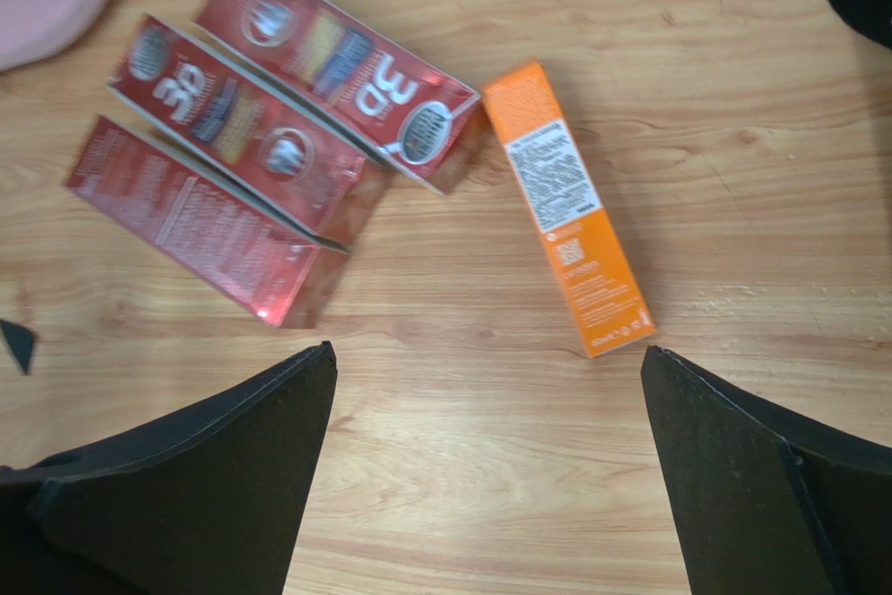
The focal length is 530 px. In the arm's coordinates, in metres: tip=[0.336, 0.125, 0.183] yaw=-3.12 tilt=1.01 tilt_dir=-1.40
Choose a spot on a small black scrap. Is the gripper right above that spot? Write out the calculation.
Small black scrap: at (16, 340)
Spot straight below the gripper: (556, 354)
Offset right in the image ≈ -0.417 m
Offset up in the image ≈ 0.012 m
Image right, in the arm's axes = (cos(yaw), sin(yaw)) = (cos(-3.12), sin(-3.12)) = (-1.000, -0.022)
Image up, in the arm's axes = (-sin(yaw), cos(yaw)) = (0.022, -1.000)
Move = offset right · image right + offset up · image up = -0.417 · (-1.000, -0.022) + 0.012 · (0.022, -1.000) = (0.417, -0.003) m
New position = tip + move = (0.336, 0.125) + (0.417, -0.003) = (0.753, 0.122) m
Length of the move = √(0.417² + (-0.003)²) = 0.417 m
Lined up (within 0.02 m)? 0.417 ≥ 0.02, so no
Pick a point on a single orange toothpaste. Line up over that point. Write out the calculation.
Single orange toothpaste: at (569, 211)
Spot straight below the gripper: (556, 354)
Offset right in the image ≈ 0.013 m
Offset up in the image ≈ 0.074 m
Image right, in the arm's axes = (cos(yaw), sin(yaw)) = (cos(-3.12), sin(-3.12)) = (-1.000, -0.022)
Image up, in the arm's axes = (-sin(yaw), cos(yaw)) = (0.022, -1.000)
Move = offset right · image right + offset up · image up = 0.013 · (-1.000, -0.022) + 0.074 · (0.022, -1.000) = (-0.011, -0.074) m
New position = tip + move = (0.336, 0.125) + (-0.011, -0.074) = (0.325, 0.051) m
Length of the move = √((-0.011)² + (-0.074)²) = 0.075 m
Already lined up (within 0.02 m)? 0.075 ≥ 0.02, so no
